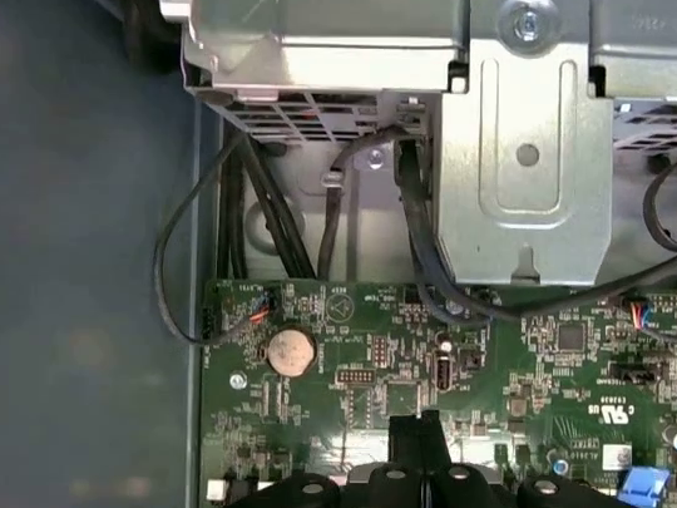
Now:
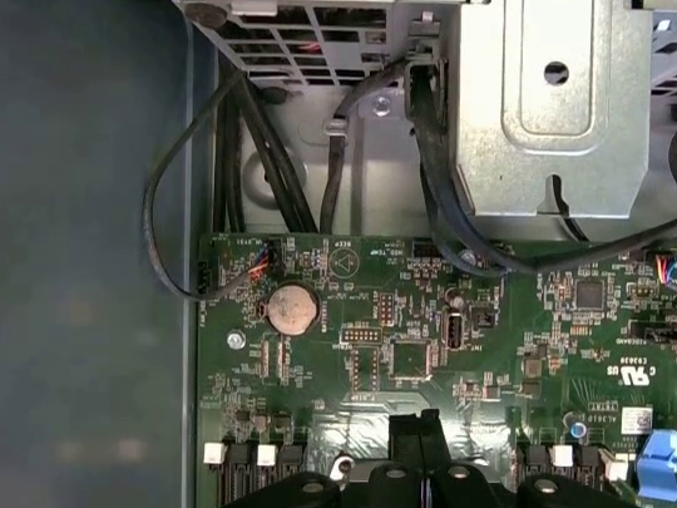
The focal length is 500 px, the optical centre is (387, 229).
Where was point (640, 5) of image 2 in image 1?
[602, 93]
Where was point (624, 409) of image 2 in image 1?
[605, 446]
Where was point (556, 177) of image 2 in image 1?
[528, 248]
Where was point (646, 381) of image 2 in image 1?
[625, 420]
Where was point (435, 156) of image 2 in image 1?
[420, 224]
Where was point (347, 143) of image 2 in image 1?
[344, 193]
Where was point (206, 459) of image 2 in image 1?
[208, 495]
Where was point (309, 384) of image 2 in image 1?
[306, 422]
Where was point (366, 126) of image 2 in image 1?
[361, 177]
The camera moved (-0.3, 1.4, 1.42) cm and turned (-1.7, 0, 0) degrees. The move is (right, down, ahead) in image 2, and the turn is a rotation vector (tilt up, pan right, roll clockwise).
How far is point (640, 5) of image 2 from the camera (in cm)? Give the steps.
Same point in image 1: (602, 93)
Lens distortion: small
Without the rotation = (602, 93) rotated by (1.7, 0, 0) degrees = (604, 77)
Parallax in y = 77 - 5 = 72 px
Pixels from centre = 77 - 229 = -152 px
Depth = (focal length × move down - pixels from centre × move ahead) / parallax = (500 × 1.4 - (-152) × 1.42) / 72 = (700 - (-215.84)) / 72 = 915.84 / 72 = 12.7 cm
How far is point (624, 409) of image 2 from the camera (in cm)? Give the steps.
Same point in image 1: (605, 446)
Lens distortion: small
Without the rotation = (605, 446) rotated by (1.7, 0, 0) degrees = (602, 429)
Parallax in x = 602 - 624 = -22 px
Pixels from centre = 602 - 387 = 215 px
Depth = (focal length × move right - pixels from centre × move ahead) / parallax = (500 × (-0.3) - 215 × 1.42) / (-22) = (-150 - 305.3) / (-22) = -455.3 / (-22) = 20.7 cm
